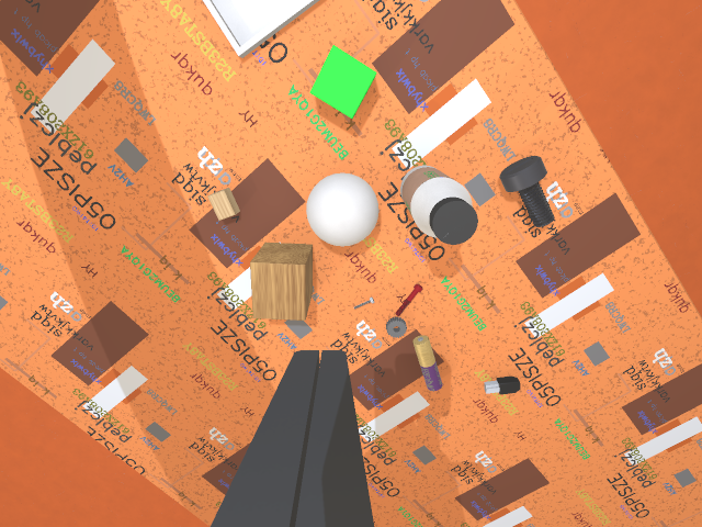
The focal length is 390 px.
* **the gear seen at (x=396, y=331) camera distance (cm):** 43.6
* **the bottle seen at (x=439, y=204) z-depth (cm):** 26.1
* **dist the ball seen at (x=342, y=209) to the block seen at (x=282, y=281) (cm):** 8.8
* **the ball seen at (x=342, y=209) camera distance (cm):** 32.8
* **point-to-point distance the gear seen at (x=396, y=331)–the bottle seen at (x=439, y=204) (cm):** 20.9
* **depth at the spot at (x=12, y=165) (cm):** 38.6
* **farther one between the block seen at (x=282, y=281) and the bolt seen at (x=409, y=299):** bolt
